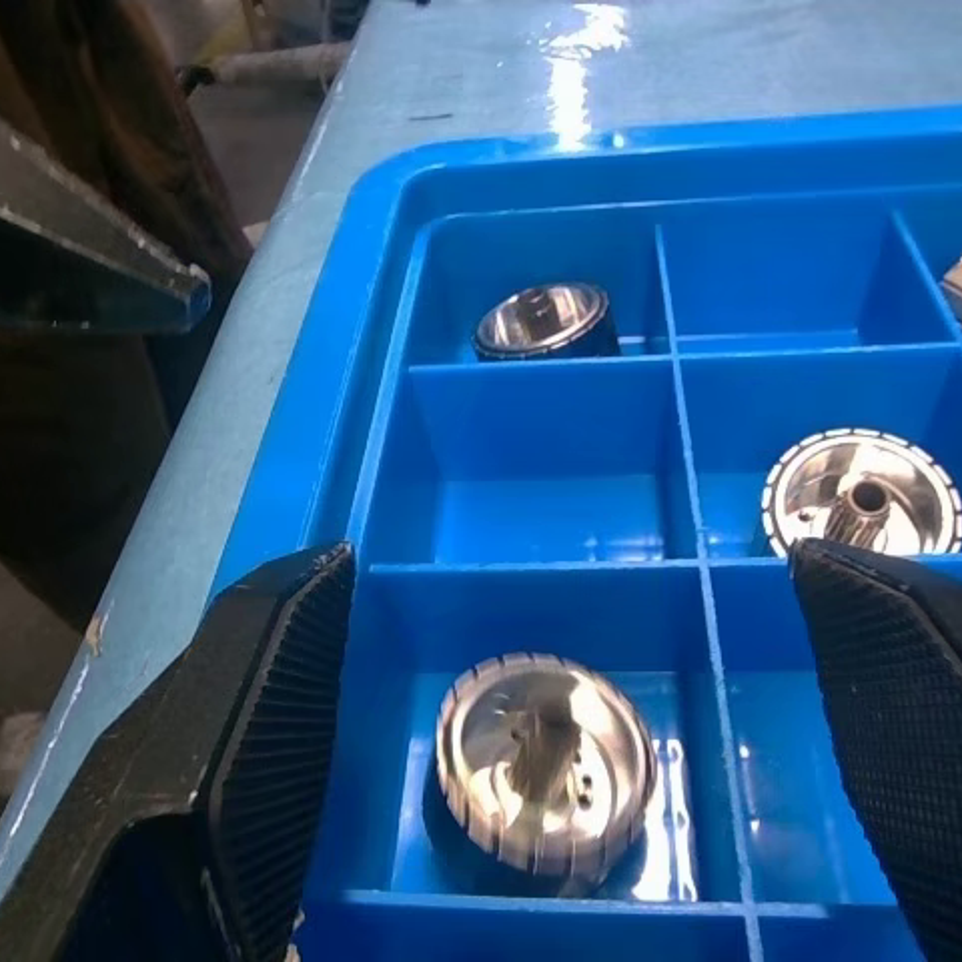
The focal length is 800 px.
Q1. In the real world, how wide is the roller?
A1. 36 millimeters

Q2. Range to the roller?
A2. 128 millimeters

